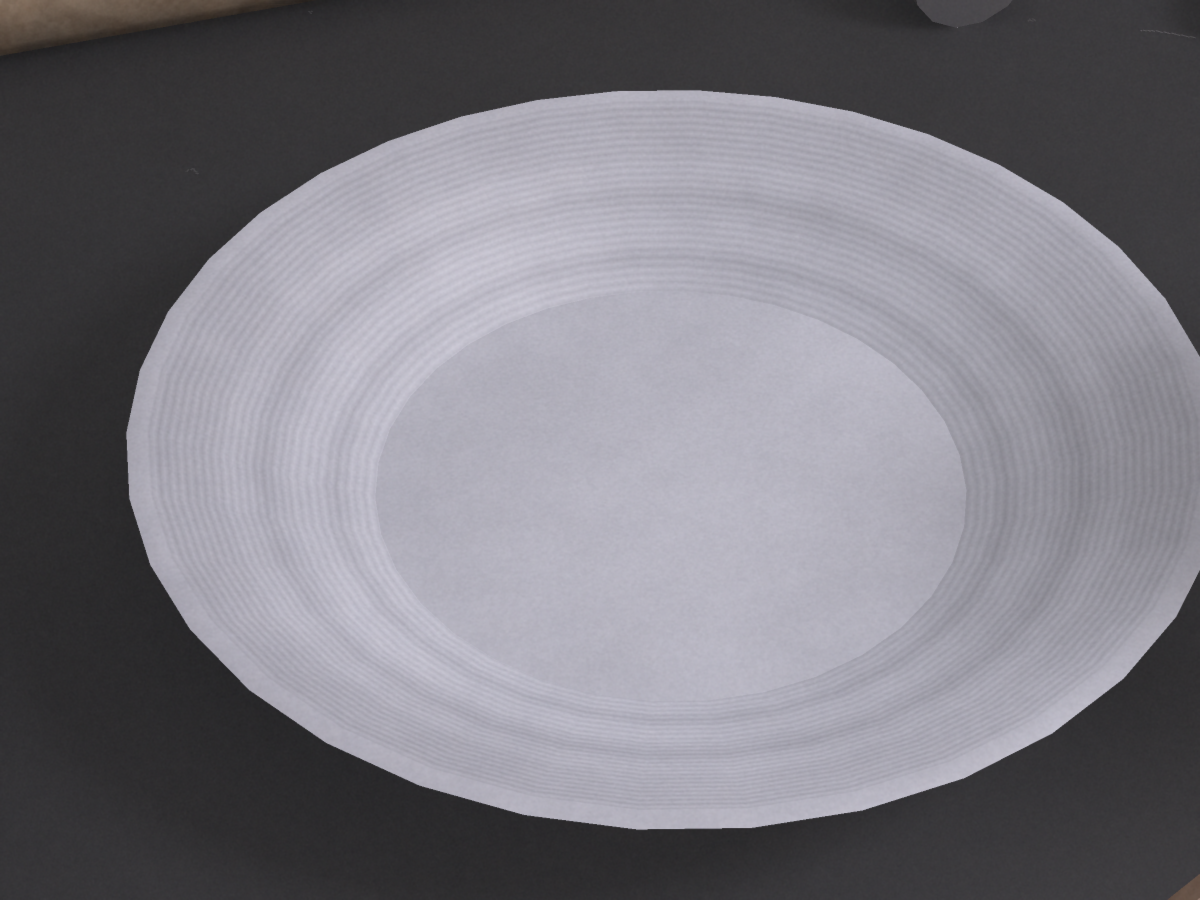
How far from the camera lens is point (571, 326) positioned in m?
0.38

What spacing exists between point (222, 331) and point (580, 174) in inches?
2.93

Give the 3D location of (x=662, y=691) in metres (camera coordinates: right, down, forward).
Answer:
(0.009, 0.035, 0.319)

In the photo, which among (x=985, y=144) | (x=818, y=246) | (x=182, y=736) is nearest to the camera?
(x=182, y=736)

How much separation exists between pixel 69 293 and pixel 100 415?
3.4 cm

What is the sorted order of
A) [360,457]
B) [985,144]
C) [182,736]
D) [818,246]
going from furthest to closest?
[985,144] → [818,246] → [360,457] → [182,736]

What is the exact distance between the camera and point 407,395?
366mm

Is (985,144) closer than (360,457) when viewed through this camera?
No

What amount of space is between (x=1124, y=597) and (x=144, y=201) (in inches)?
7.89

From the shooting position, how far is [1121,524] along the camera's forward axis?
0.33 meters

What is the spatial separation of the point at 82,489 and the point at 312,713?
0.271ft

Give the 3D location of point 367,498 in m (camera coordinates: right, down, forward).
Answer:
(-0.037, 0.008, 0.347)

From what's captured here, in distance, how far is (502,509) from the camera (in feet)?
1.14

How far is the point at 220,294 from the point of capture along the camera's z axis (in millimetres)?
360

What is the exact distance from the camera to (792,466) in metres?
0.35

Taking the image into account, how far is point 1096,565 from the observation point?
12.63 inches

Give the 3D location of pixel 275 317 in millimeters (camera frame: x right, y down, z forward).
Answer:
(-53, -22, 363)

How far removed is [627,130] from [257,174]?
0.07 metres

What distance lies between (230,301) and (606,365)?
6.3 centimetres

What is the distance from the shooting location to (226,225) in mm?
407

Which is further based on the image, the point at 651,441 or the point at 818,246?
the point at 818,246

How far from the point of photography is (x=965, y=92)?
1.433ft
